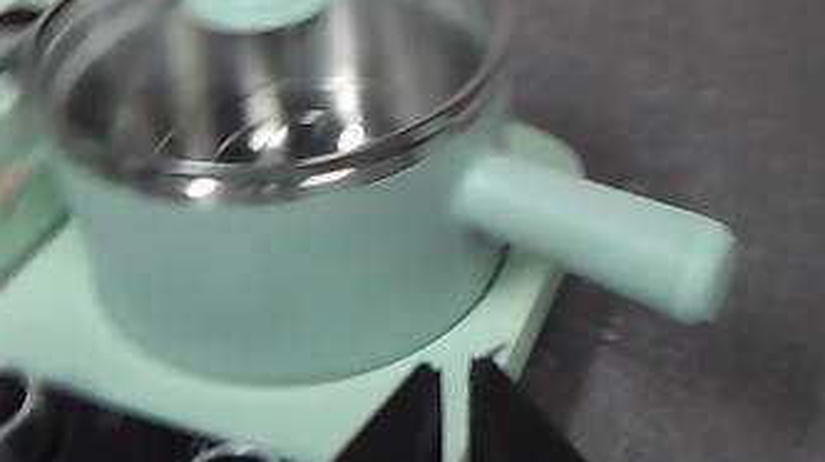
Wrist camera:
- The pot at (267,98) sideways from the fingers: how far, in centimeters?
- Just about 7.0 cm left.
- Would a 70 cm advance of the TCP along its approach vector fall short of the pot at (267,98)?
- No.
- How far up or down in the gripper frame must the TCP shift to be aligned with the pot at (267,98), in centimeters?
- It's 7.1 cm down in the gripper's frame.
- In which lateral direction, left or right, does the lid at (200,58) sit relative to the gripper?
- Left, judging by the image.
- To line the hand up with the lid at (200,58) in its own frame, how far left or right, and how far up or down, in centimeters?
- Go 9.4 cm left and 5.5 cm down.
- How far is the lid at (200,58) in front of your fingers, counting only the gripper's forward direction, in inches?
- Something like 11.7 in.
